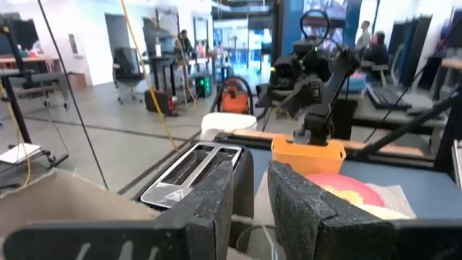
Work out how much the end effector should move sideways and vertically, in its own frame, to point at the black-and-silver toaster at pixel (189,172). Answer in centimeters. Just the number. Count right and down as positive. [-7.5, 11.7]
